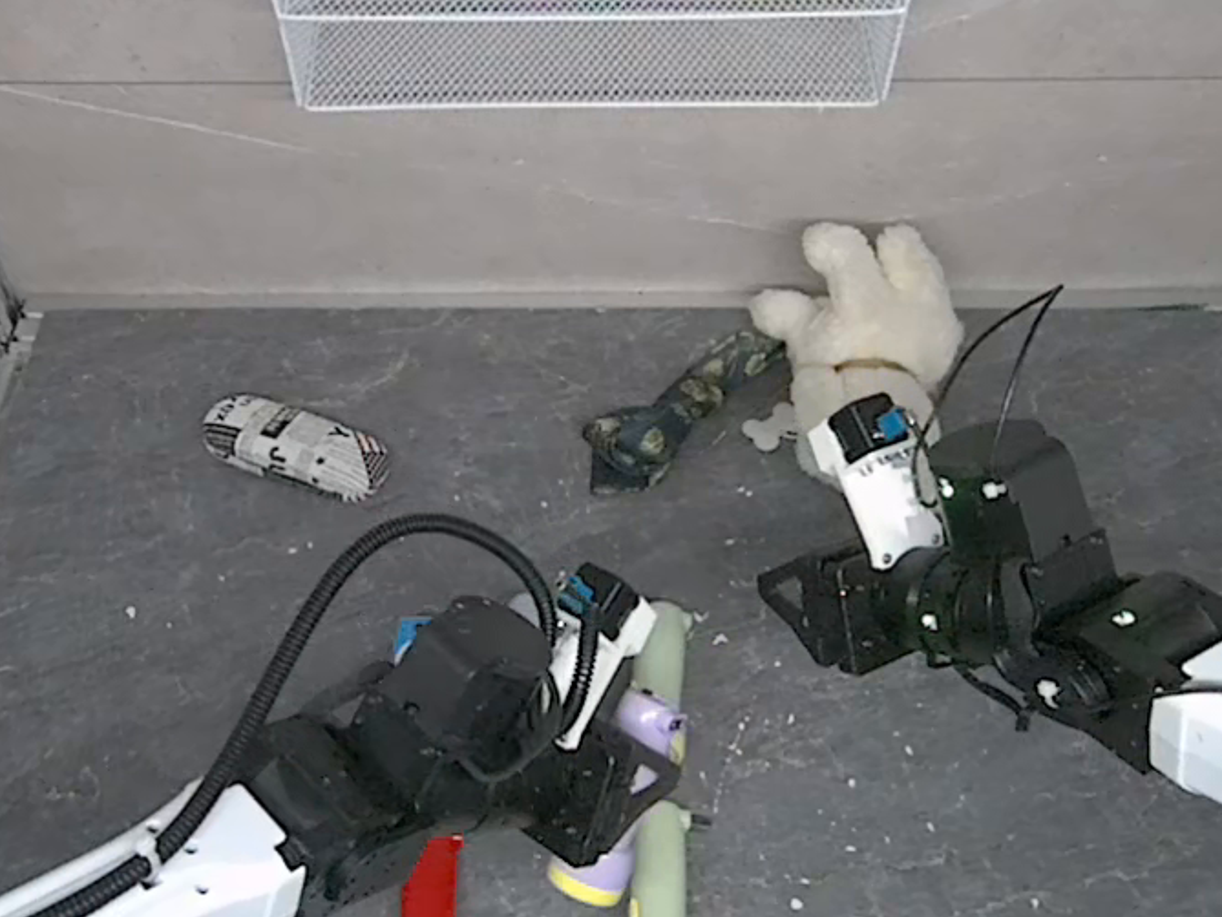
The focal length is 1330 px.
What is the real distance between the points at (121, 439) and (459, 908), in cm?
51.0
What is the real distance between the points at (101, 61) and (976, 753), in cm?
85.9
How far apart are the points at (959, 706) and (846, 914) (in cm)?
18.6
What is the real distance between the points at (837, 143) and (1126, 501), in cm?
38.2
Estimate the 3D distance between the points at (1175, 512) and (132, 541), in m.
0.847
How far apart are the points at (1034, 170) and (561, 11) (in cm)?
48.9
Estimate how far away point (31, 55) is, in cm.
107.4
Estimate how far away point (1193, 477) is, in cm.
111.1
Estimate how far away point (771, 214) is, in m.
1.189
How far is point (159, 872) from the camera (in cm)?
52.0
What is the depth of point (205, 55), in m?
1.061
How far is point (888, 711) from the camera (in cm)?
97.5
